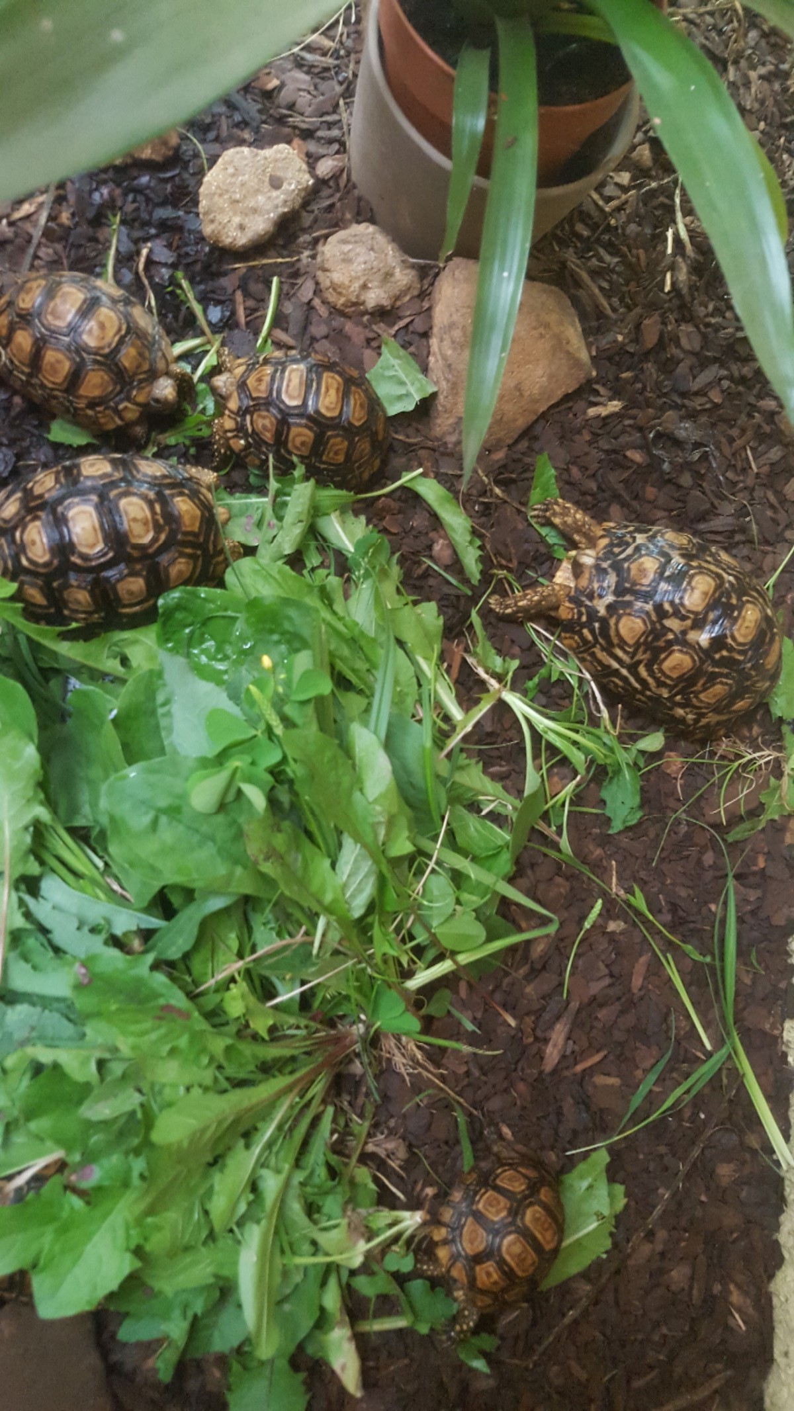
**Question:** Need depth of the tan rock at (528,356) from the camera.
**Answer:** 55.4 centimeters

**Question:** Checking: how far is the long green plant leaf at (501,233) from my camera right now?
**Answer:** 39.5 centimeters

**Question:** From this vantage point, how far off is the tortoise shell at (659,621)?
**Answer:** 56.1 centimeters

**Question:** What is the distance between the camera and the spot at (542,536)?
**Answer:** 58.0 centimeters

